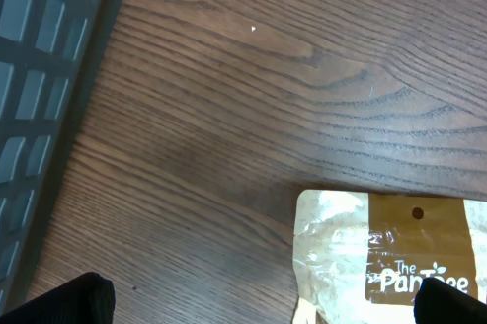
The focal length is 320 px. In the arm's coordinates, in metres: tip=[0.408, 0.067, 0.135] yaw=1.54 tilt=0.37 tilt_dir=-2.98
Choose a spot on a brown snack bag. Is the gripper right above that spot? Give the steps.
Brown snack bag: at (378, 241)
Where the gripper would land: (272, 206)
Error right in the image: about 0.064 m
Error up in the image: about -0.011 m
Image right, in the arm's axes = (cos(yaw), sin(yaw)) = (cos(1.54), sin(1.54)) = (0.031, 1.000)
Image up, in the arm's axes = (-sin(yaw), cos(yaw)) = (-1.000, 0.031)
Move = error right * image right + error up * image up = 0.064 * (0.031, 1.000) + (-0.011) * (-1.000, 0.031) = (0.013, 0.064) m
New position = tip + move = (0.408, 0.067) + (0.013, 0.064) = (0.421, 0.131) m
Length of the move = sqrt(0.013^2 + 0.064^2) = 0.065 m
Lined up (within 0.02 m)? 0.065 >= 0.02, so no
